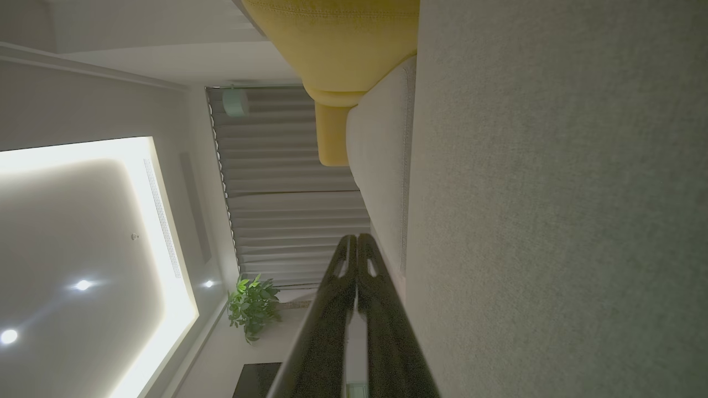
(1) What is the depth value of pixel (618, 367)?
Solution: ~0.1 m.
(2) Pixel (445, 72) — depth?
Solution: ~0.3 m.
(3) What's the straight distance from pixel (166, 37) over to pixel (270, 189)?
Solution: ~2.4 m.
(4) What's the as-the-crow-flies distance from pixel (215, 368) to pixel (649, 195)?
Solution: ~3.7 m.
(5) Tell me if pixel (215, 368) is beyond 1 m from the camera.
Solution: Yes.
